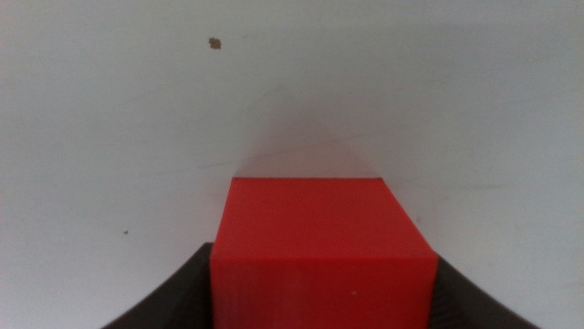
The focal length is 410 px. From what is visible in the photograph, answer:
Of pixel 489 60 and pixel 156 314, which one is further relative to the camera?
pixel 489 60

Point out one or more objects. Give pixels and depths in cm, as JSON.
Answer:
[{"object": "red cube", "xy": [319, 246], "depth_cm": 9.5}]

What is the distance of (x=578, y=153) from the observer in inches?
5.29

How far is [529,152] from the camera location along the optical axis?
0.437 ft

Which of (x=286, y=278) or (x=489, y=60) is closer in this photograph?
(x=286, y=278)

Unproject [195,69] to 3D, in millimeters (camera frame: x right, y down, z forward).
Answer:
(-26, -28, 119)

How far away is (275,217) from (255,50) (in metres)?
0.05

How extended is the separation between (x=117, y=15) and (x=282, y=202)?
0.07m

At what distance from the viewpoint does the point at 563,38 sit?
0.403 ft

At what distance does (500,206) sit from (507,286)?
1.28 inches

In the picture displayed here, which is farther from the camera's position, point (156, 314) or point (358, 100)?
point (358, 100)

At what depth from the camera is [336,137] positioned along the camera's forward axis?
127 mm

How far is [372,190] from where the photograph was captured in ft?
0.41

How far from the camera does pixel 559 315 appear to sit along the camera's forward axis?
6.06 inches

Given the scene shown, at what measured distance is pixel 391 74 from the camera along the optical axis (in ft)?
0.40

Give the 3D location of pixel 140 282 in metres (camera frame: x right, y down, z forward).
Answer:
(-0.049, 0.039, 0.138)

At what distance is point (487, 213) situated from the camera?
0.14m
